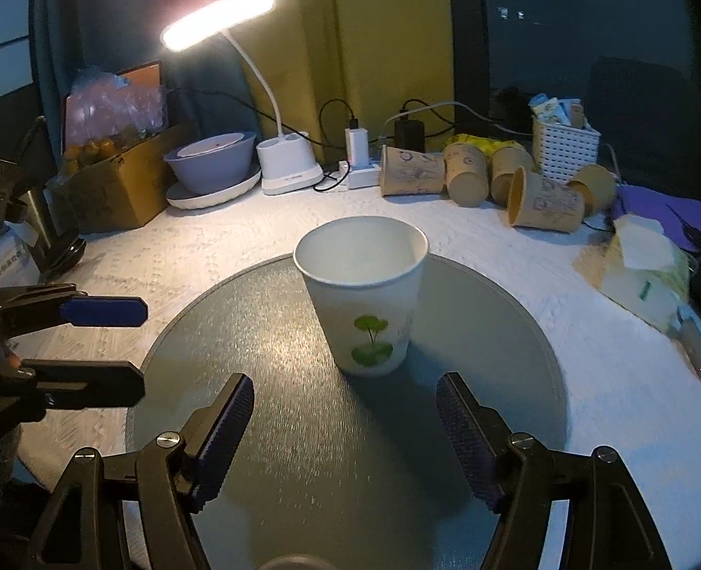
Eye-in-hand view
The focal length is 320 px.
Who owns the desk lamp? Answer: Can't tell from the photo
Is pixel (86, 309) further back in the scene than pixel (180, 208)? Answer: no
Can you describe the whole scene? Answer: A paper cup with a green leaf design stands on a round grey surface on a table with a pale, textured cover, with dark gripper fingers in the foreground. Along the back are a lit desk lamp, a bluish bowl, a cardboard box, several brown cups and a white basket. Behind them are dark and yellowish curtains and a dark window-like panel.
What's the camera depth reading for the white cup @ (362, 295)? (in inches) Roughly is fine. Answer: 6 inches
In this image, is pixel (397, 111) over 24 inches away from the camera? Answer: no
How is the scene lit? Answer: Dim, with a bright desk lamp at the back
